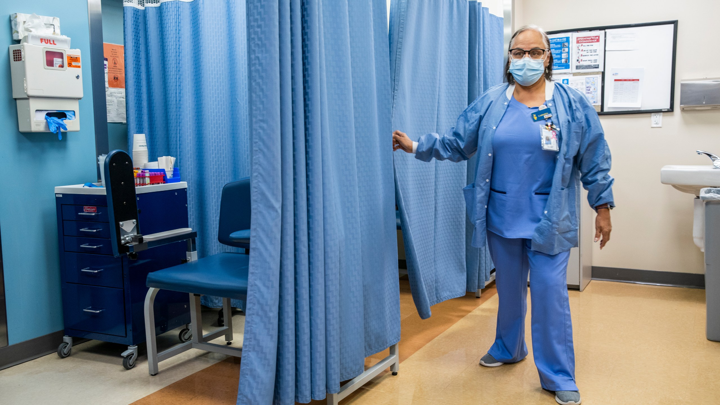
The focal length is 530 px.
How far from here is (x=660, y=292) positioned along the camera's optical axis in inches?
144

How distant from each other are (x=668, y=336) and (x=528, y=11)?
2.57 m

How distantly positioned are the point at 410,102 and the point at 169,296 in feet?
5.17

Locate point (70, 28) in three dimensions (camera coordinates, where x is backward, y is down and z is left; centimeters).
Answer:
(-278, -92, 152)

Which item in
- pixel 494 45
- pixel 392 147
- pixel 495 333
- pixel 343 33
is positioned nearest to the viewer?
pixel 343 33

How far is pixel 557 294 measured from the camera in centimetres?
213

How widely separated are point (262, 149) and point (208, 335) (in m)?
1.45

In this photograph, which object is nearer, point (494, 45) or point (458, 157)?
point (458, 157)

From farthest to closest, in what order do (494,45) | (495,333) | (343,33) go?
(494,45) → (495,333) → (343,33)

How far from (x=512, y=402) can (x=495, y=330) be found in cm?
88

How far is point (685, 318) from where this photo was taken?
10.2 feet

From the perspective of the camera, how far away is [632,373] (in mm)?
2357

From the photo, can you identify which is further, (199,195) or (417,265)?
(199,195)

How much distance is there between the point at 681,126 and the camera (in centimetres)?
367

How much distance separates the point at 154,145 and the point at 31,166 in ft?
2.25

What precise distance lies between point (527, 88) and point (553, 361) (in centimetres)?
115

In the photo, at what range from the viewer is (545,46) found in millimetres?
2219

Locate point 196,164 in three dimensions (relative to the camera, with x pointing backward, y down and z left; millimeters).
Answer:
(-3084, -224, 953)

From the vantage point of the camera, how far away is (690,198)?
3.71 m

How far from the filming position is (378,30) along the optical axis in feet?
7.08

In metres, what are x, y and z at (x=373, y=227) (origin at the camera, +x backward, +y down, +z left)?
(-2.11, 0.10, -0.05)

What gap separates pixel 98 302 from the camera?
2.61 meters

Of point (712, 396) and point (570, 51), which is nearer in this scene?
point (712, 396)
